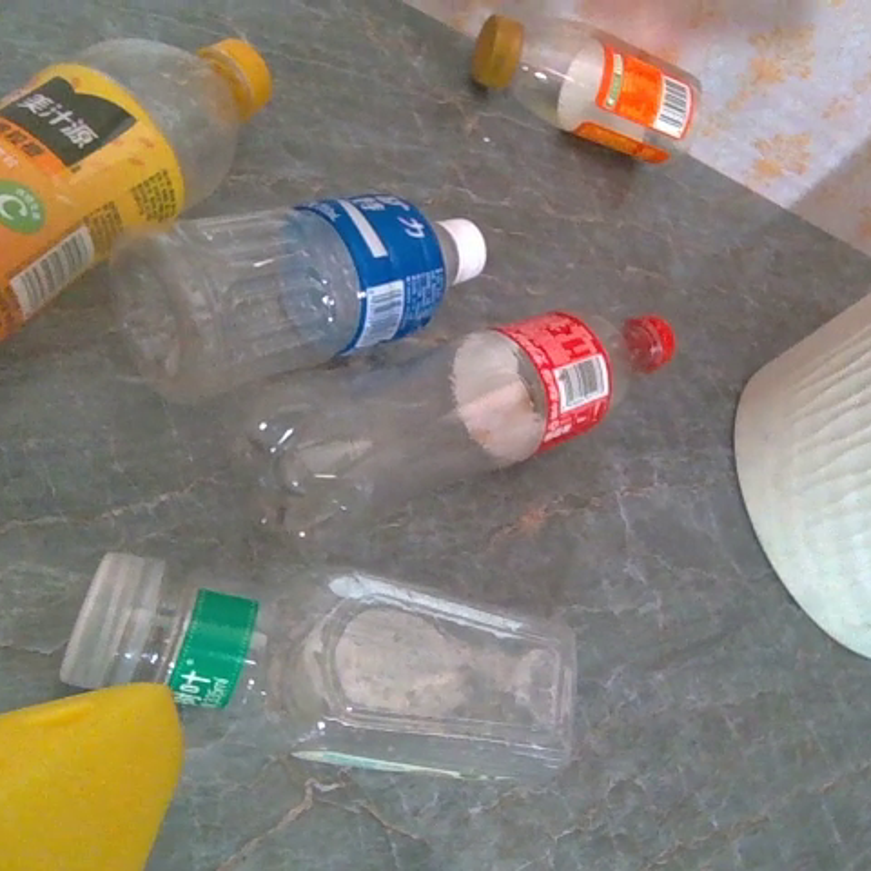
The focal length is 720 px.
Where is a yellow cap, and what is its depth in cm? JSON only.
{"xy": [238, 62], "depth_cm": 30.2}
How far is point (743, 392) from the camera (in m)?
0.485
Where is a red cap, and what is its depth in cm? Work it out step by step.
Location: (648, 336)
Opposite edges: (629, 348), (674, 335)
Span in pixels = √((674 − 629)² + (348 − 335)²) = 47 px
Physical span ≈ 2.7 cm
Depth = focal length × physical span ÷ span in pixels = 720 × 2.7 ÷ 47 = 41.4 cm
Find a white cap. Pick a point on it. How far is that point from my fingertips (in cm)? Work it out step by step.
Where the fingertips would meet: pixel (526, 701), depth ≈ 9.4 cm
White cap: pixel (463, 231), depth ≈ 33.7 cm
Ahead = object depth − fingertip depth = 33.7 − 9.4 = 24.3 cm
Right of the fingertips ≈ -2.7 cm
Down from the fingertips ≈ -13.2 cm
Straight-line distance = √(ahead² + right² + down²) = √(24.3² + (-2.7)² + (-13.2)²) = 27.8 cm
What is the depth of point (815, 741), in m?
0.396
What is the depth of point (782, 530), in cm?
42.1
